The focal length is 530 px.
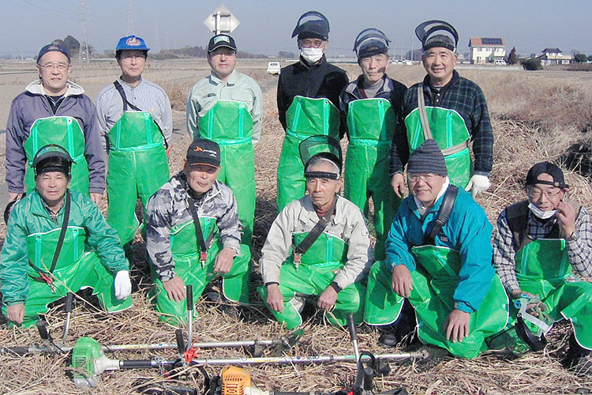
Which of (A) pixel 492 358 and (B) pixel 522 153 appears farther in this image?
(B) pixel 522 153

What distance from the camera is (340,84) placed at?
470 cm

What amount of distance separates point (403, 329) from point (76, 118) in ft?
9.85

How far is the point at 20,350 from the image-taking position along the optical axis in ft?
11.1

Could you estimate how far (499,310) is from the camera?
11.1 ft

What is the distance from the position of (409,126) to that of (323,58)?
1123 millimetres

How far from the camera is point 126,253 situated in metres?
4.75

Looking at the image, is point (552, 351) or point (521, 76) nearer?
point (552, 351)

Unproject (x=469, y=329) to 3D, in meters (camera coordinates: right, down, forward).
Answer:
(1.08, 0.82, 3.32)

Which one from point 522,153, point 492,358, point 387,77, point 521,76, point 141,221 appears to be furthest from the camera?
point 521,76

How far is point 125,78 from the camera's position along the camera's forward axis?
15.3 ft

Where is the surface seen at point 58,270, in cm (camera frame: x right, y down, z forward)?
(-170, 52, 382)

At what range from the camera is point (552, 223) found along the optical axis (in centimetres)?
348

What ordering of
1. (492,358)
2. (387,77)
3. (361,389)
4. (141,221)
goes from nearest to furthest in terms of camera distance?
(361,389), (492,358), (387,77), (141,221)

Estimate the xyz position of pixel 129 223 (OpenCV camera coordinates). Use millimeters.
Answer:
(-1452, 230, 4652)

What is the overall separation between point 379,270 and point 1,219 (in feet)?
16.2

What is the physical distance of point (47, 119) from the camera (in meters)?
4.15

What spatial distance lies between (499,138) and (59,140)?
676cm

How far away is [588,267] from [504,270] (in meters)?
0.50

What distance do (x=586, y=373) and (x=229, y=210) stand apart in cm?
260

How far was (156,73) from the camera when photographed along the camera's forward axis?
42344mm

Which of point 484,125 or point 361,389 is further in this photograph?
point 484,125

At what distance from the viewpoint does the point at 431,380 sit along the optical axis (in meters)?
3.28
